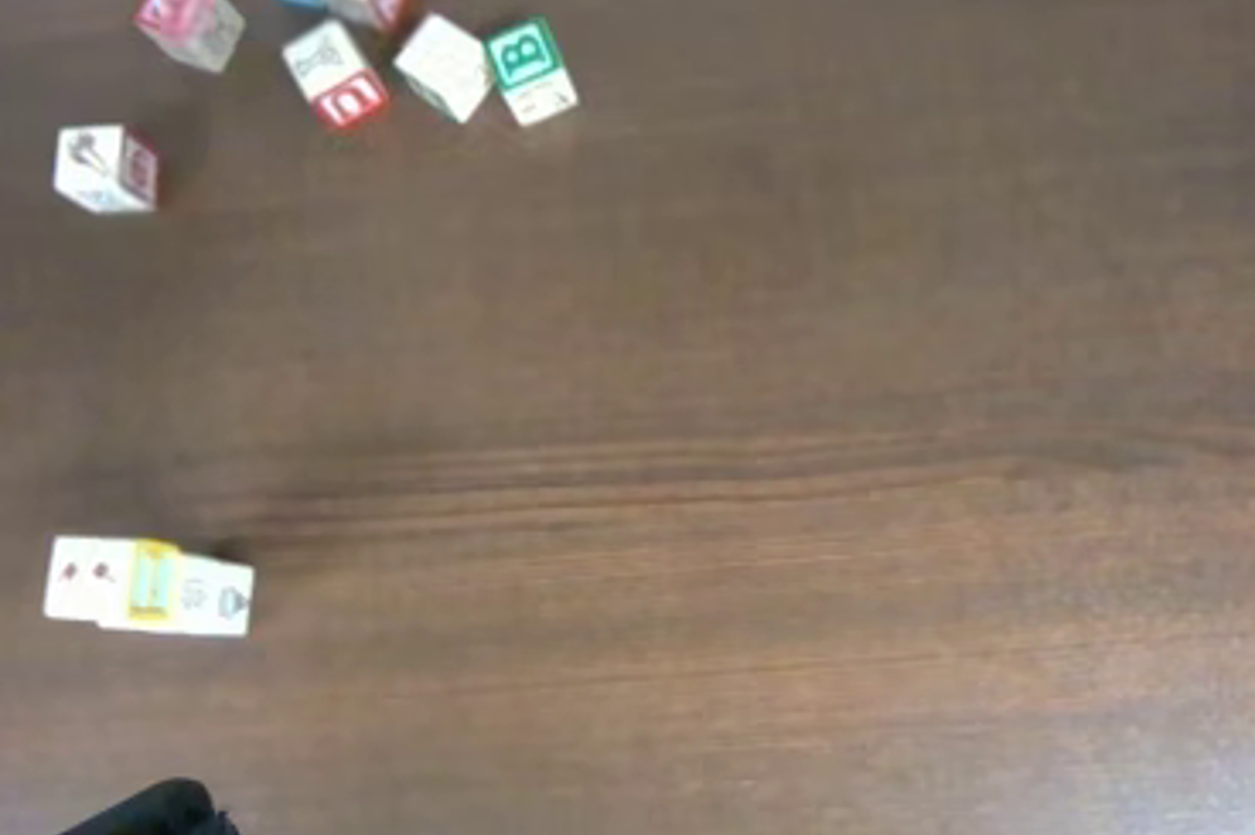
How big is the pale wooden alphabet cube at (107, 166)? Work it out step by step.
Real span ~ 3.9 cm
Edges: (107, 127), (107, 213)
Span in pixels = 213 - 127 = 86 px
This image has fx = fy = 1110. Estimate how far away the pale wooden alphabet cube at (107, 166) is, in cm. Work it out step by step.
Distance = focal length * real span / span in pixels = 1110 * 3.9 / 86 = 50.3 cm
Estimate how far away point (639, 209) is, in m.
0.51
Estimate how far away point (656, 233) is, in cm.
51.1
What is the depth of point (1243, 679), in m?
0.45
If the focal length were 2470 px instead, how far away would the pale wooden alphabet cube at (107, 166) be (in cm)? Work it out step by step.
Distance = focal length * real span / span in pixels = 2470 * 3.9 / 86 = 112.0 cm
